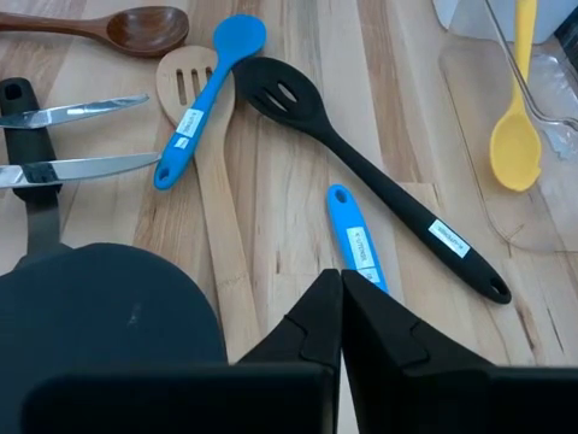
From the viewpoint of this photo, the blue silicone spoon at column 355, row 251 is 25.0 centimetres away.
A string stretched from the spot at column 541, row 89 to the spot at column 128, row 80 would measure 38.5 centimetres.
Between the spot at column 188, row 381 and the spot at column 411, row 318, the one closer to the camera is the spot at column 188, row 381.
The distance from the camera to the spot at column 128, row 80 is 32.8 centimetres.
Measured point to point, the spot at column 293, row 171 and the blue silicone spoon at column 355, row 251 are 8.2 centimetres apart.
